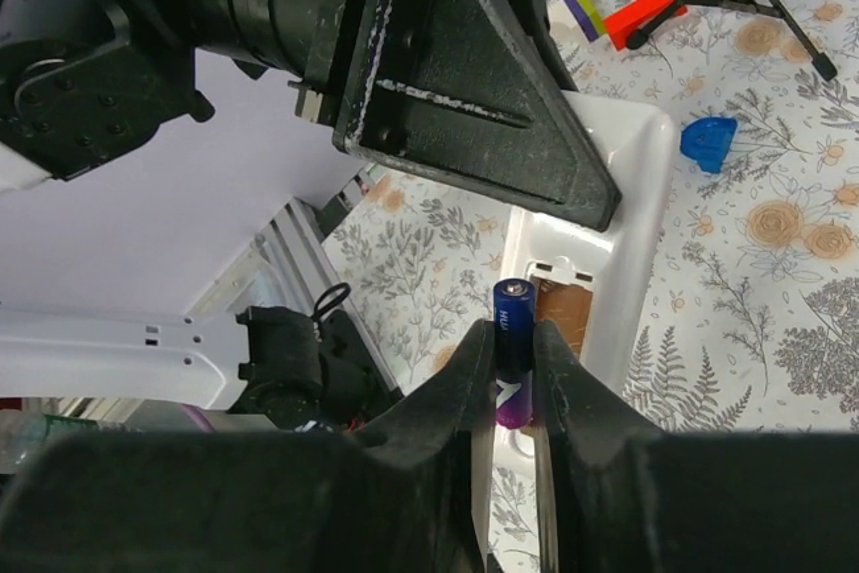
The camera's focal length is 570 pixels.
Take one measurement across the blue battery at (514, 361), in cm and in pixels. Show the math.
Actual size ≈ 4.1 cm
Edges: (514, 279), (514, 428)
Size in the image = 428 - 279 = 149 px
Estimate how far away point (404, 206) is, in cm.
64.2
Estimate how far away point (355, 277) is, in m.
0.638
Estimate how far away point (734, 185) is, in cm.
46.0
